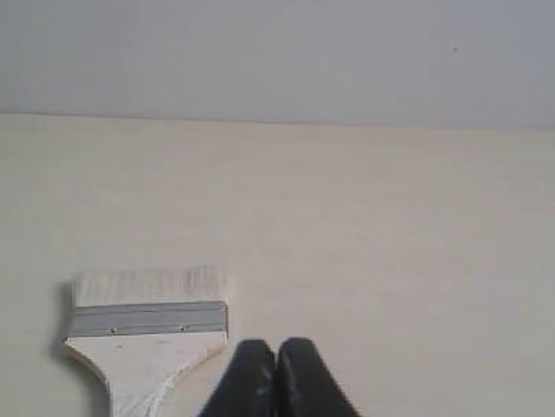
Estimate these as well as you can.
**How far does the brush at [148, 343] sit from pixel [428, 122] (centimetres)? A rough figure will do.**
38 centimeters.

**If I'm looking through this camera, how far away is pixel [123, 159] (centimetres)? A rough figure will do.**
61 centimeters.

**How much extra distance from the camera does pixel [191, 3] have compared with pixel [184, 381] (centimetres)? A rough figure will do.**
25 centimeters.

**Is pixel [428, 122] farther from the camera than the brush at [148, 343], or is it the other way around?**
Pixel [428, 122].

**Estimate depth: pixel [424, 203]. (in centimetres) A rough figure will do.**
55 centimeters.

